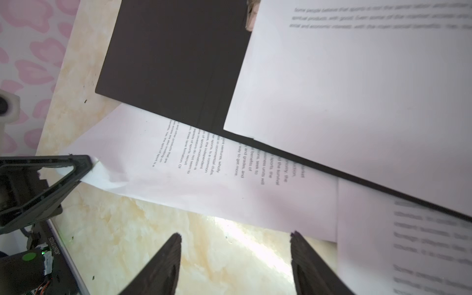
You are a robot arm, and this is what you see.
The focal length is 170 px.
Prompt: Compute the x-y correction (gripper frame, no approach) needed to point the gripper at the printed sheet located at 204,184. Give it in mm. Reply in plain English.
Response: In gripper coordinates, pointing the fingers straight at the printed sheet located at 204,184 calls for a shift of 30 millimeters to the left and 23 millimeters down.

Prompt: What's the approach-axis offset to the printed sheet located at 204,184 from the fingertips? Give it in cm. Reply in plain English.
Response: Depth-wise, along the approach, the printed sheet located at 204,184 lies in front of the fingers by 8.0 centimeters.

